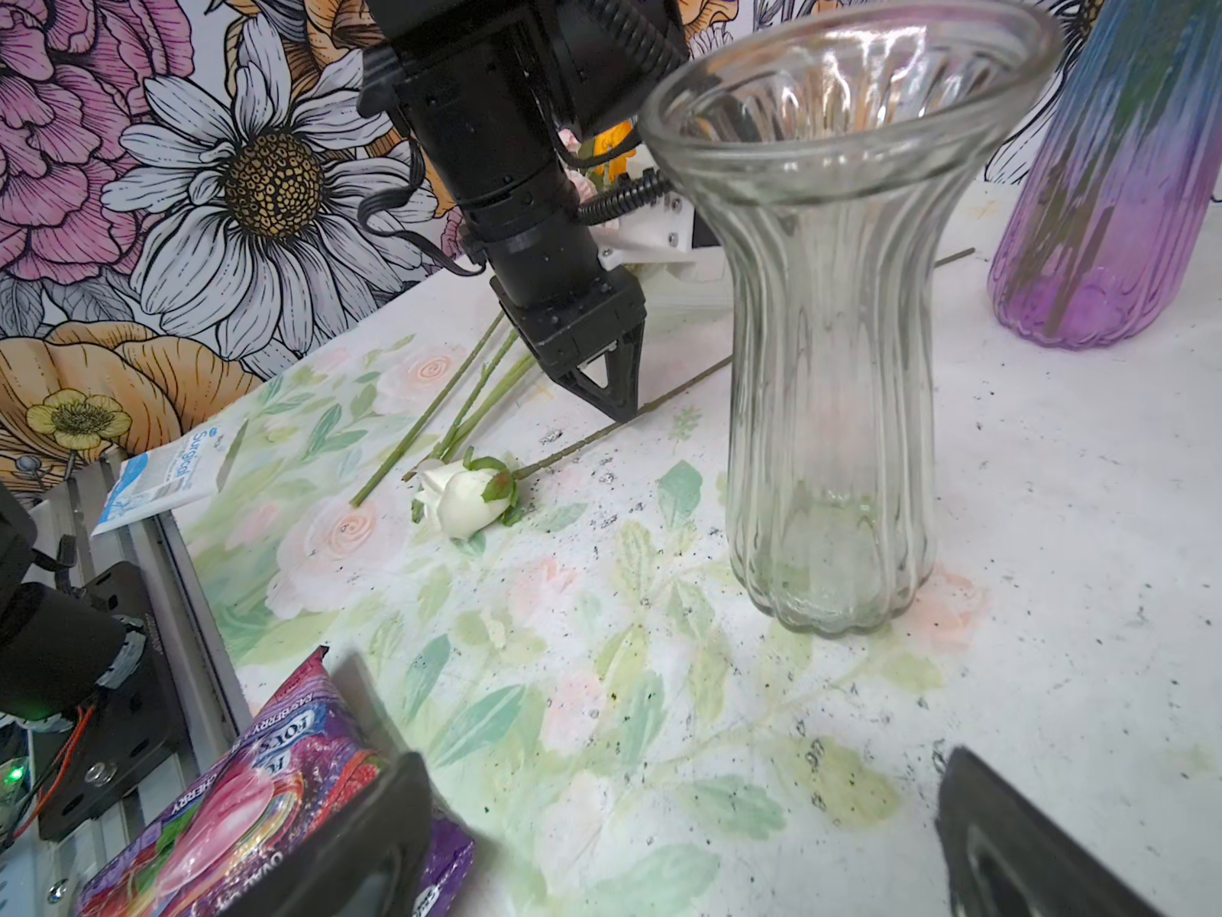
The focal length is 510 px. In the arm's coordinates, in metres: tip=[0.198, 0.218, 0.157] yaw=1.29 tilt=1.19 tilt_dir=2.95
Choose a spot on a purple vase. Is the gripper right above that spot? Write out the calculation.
Purple vase: pixel (1097, 243)
Where the gripper would land: (758, 876)
Gap right in the image ≈ 0.235 m
Gap up in the image ≈ 0.273 m
Image right, in the arm's axes = (cos(yaw), sin(yaw)) = (cos(1.29), sin(1.29)) = (0.277, 0.961)
Image up, in the arm's axes = (-sin(yaw), cos(yaw)) = (-0.961, 0.277)
Move = gap right * image right + gap up * image up = 0.235 * (0.277, 0.961) + 0.273 * (-0.961, 0.277) = (-0.197, 0.301) m
Goal = tip + move = (0.198, 0.218) + (-0.197, 0.301) = (0.001, 0.519) m
Distance to move = sqrt((-0.197)^2 + 0.301^2) = 0.360 m
Lined up (within 0.02 m)? 0.360 >= 0.02, so no
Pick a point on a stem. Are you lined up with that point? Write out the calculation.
Stem: pixel (400, 450)
Where the gripper would land: (758, 876)
Gap right in the image ≈ -0.268 m
Gap up in the image ≈ 0.277 m
Image right, in the arm's axes = (cos(yaw), sin(yaw)) = (cos(1.29), sin(1.29)) = (0.277, 0.961)
Image up, in the arm's axes = (-sin(yaw), cos(yaw)) = (-0.961, 0.277)
Move = gap right * image right + gap up * image up = -0.268 * (0.277, 0.961) + 0.277 * (-0.961, 0.277) = (-0.340, -0.181) m
Goal = tip + move = (0.198, 0.218) + (-0.340, -0.181) = (-0.142, 0.037) m
Distance to move = sqrt((-0.340)^2 + (-0.181)^2) = 0.385 m
Lined up (within 0.02 m)? 0.385 >= 0.02, so no
